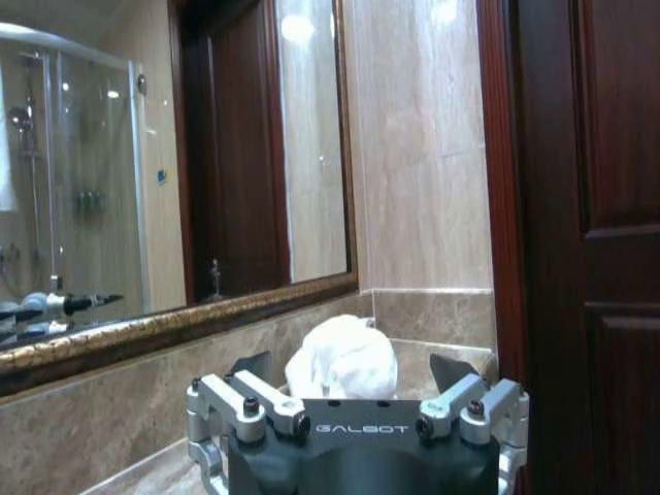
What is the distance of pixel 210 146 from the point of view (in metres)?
1.79

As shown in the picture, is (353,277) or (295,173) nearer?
(353,277)

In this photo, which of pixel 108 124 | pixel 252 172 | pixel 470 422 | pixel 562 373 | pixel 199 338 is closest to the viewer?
pixel 470 422

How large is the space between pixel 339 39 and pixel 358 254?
0.53 meters

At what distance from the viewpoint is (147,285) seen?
201.5cm

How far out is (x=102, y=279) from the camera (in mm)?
2127

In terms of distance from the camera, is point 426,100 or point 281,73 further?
point 281,73

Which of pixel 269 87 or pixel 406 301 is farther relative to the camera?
pixel 269 87

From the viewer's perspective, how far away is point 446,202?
1.00m

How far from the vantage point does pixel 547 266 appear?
2.908ft

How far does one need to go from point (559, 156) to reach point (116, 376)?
1.05 meters

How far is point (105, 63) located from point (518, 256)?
2.43 m

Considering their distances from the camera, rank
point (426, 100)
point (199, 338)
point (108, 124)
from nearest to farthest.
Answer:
point (199, 338)
point (426, 100)
point (108, 124)

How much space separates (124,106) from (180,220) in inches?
31.84

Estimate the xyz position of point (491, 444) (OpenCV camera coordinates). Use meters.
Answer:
(0.058, 0.053, 0.121)

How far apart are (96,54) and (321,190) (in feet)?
5.79

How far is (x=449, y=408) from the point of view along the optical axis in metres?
0.13

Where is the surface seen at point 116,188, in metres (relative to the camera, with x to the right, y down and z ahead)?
(-1.375, -0.309, 2.127)

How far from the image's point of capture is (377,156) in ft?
3.77

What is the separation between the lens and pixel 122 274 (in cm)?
209.9

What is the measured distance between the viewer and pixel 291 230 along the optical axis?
4.495 ft

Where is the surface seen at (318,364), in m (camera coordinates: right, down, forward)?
(-0.027, 0.162, 0.648)

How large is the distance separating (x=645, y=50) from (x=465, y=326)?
0.63 meters
